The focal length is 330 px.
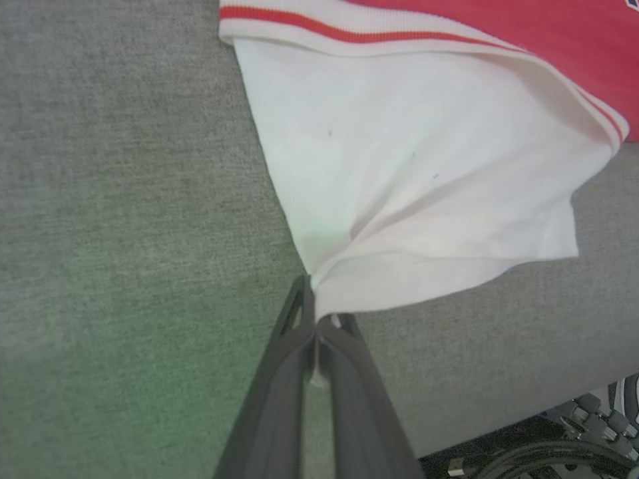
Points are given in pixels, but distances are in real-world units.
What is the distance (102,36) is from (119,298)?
75 millimetres

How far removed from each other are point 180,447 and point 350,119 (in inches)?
4.56

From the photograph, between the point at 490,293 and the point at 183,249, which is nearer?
the point at 183,249

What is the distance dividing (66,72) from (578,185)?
0.195 metres

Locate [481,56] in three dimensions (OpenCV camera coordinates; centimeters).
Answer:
(6.1, -6.9, 11.9)

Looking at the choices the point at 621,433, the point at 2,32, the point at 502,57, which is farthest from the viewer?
the point at 621,433

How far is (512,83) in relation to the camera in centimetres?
12.3

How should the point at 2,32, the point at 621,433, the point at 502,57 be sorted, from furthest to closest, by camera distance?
the point at 621,433, the point at 502,57, the point at 2,32

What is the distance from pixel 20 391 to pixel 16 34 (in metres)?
0.100

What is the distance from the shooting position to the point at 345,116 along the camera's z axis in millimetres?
107

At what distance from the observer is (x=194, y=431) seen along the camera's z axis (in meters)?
0.098

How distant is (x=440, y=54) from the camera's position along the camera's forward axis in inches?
4.51

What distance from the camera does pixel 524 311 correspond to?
0.465 ft

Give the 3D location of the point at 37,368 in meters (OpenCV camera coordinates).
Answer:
(-0.078, 0.036, 0.088)

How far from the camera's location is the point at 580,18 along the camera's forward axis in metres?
0.131

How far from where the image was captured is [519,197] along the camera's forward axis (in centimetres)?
12.8

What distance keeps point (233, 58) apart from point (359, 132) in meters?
0.045

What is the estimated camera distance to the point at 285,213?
0.335 feet

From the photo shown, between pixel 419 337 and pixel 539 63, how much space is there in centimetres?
11.9

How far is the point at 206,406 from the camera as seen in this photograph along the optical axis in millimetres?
98

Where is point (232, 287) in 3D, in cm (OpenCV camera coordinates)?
(-2.6, 1.4, 9.7)

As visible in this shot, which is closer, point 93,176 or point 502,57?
point 93,176

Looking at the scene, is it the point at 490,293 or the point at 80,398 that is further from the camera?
the point at 490,293
